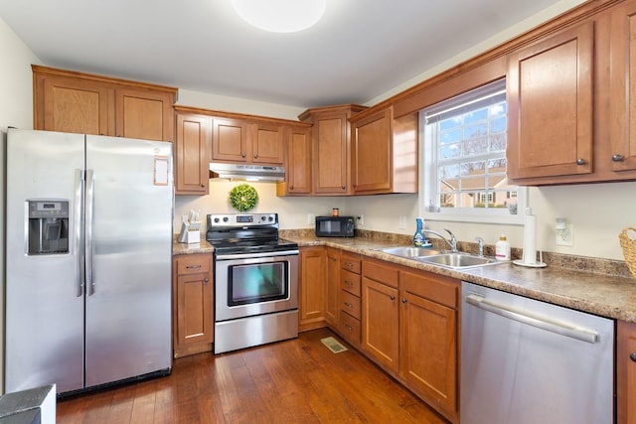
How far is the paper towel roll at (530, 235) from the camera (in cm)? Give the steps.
Opposite edges: (530, 207), (528, 264)
True size ≈ 32.7 cm
Apparent size = √((530 - 528)² + (264 - 207)²) = 57 px
Focal length ≈ 300 px
Depth = focal length · true size / apparent size = 300 · 32.7 / 57 = 172.1 cm
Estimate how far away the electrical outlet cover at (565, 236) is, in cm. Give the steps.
Opposite edges: (567, 223), (567, 247)
True size ≈ 13.6 cm
Apparent size = 247 - 223 = 24 px
Depth = focal length · true size / apparent size = 300 · 13.6 / 24 = 170.0 cm
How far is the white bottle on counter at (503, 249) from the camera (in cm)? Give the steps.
Opposite edges: (503, 235), (502, 260)
True size ≈ 16.4 cm
Apparent size = √((503 - 502)² + (260 - 235)²) = 25 px
Depth = focal length · true size / apparent size = 300 · 16.4 / 25 = 196.8 cm
